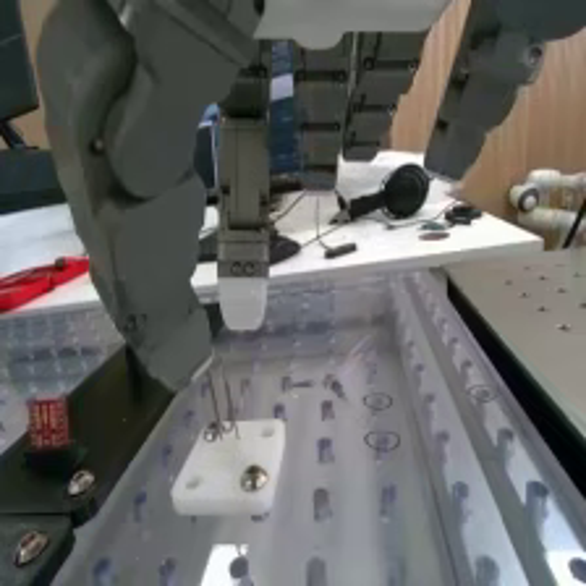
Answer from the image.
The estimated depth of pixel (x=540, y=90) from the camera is 219.5cm.
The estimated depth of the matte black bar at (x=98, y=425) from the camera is 18.2cm.
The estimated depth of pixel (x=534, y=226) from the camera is 213.9cm.
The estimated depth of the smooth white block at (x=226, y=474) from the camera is 13.9cm.
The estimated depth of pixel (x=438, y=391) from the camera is 17.4cm.
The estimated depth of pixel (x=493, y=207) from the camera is 226.9cm.
